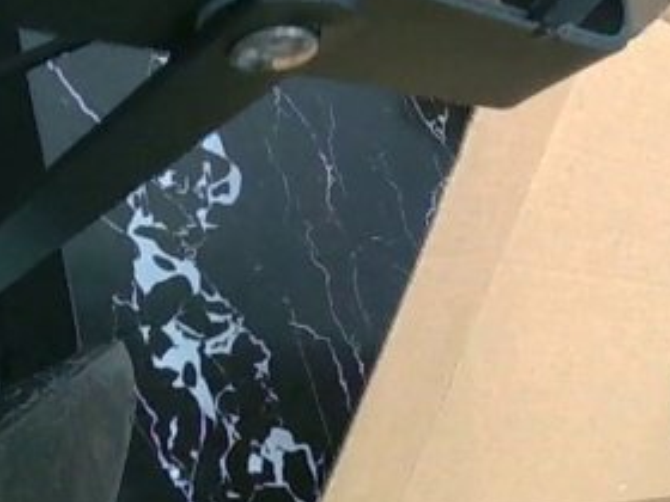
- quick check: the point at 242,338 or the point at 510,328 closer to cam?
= point at 510,328
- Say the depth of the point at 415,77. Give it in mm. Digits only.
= 103
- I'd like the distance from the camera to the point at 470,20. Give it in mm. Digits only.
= 93
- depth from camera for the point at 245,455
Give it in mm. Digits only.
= 350
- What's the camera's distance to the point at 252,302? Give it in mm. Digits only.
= 375
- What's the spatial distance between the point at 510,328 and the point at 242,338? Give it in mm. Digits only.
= 114
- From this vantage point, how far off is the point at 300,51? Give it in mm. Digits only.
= 84
